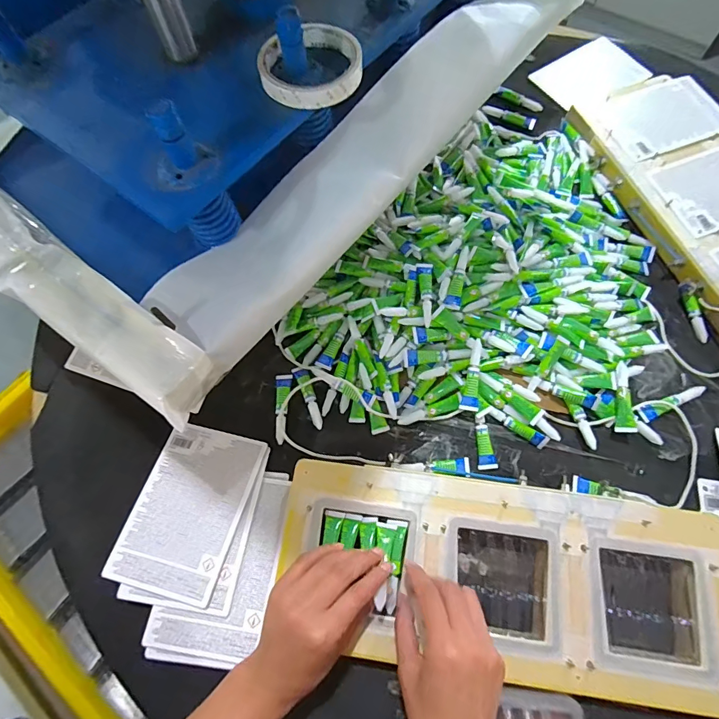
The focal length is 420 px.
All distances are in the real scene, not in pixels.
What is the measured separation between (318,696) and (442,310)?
16.44 inches

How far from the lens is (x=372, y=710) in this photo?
1.323 ft

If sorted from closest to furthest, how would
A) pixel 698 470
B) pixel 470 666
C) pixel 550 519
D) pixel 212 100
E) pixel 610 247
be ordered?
pixel 470 666 < pixel 212 100 < pixel 550 519 < pixel 698 470 < pixel 610 247

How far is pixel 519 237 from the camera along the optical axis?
52.7cm

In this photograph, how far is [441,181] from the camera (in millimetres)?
585

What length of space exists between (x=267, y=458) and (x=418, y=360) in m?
0.205

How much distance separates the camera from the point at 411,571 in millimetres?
363

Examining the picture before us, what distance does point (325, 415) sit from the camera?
49.7 cm

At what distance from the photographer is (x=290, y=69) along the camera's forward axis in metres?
0.367

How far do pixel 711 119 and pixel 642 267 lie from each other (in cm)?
25.4

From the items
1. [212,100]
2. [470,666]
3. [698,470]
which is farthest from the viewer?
[698,470]

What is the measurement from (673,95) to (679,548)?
0.624 m

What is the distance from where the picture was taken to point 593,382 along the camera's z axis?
19.26 inches

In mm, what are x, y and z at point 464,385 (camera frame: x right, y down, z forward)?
(121, 30, 487)

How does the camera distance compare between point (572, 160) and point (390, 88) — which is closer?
point (390, 88)

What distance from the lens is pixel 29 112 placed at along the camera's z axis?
370 millimetres

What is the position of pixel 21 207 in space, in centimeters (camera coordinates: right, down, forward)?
(-32.1, -14.4, 40.3)

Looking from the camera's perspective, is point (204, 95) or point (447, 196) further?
point (447, 196)

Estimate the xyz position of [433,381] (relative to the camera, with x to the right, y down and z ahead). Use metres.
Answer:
(0.086, 0.026, 0.493)

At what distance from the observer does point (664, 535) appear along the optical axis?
412 millimetres

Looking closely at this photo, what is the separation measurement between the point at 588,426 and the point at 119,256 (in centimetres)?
50.8

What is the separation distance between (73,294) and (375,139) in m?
0.317
